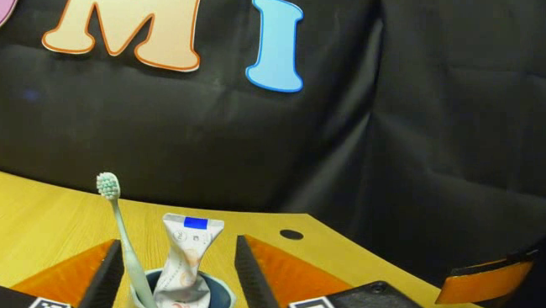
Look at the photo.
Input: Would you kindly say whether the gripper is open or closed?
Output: The gripper is open.
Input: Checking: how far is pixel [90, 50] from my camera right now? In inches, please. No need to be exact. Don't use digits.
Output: Seventeen inches.
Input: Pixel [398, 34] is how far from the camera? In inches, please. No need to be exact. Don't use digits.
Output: Thirty-one inches.
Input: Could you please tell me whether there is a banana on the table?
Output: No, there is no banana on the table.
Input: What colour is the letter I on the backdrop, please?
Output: Light blue
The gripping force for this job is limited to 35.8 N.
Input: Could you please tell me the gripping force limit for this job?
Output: The gripping force limit is 35.8 N.
